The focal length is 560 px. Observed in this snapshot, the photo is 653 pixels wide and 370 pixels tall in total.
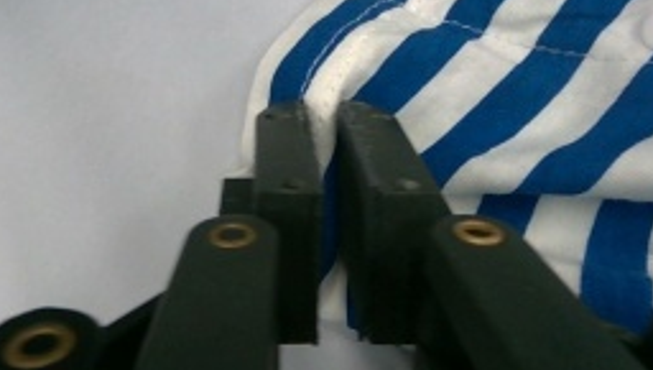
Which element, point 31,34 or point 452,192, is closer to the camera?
point 452,192

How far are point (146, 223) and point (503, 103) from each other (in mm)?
74

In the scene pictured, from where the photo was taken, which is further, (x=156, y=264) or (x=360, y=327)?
(x=156, y=264)

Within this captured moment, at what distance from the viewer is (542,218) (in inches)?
3.72

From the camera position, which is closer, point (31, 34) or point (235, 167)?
point (235, 167)

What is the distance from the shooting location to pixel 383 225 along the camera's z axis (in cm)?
7.7

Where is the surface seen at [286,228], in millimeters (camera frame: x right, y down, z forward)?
(-6, 6, 78)

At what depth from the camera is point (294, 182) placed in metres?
0.080

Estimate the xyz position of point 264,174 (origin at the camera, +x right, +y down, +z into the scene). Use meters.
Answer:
(-0.009, -0.002, 0.081)

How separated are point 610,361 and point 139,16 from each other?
0.408ft

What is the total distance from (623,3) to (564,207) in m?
0.040

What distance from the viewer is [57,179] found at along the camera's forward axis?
12.3 cm

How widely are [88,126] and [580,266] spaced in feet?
0.347

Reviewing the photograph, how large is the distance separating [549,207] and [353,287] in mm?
35

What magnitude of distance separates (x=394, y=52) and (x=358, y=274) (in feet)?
0.139

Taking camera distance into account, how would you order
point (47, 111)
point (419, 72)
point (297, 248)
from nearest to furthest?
point (297, 248)
point (419, 72)
point (47, 111)

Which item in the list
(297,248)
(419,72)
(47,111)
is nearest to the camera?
(297,248)

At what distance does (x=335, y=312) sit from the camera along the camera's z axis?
0.097 metres

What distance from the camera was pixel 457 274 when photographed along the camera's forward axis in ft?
0.216

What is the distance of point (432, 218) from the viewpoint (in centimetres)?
7.7

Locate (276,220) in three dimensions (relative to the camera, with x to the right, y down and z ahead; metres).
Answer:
(-0.007, 0.005, 0.078)

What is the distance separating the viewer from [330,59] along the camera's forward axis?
0.105 m

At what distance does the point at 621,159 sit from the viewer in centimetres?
9.0
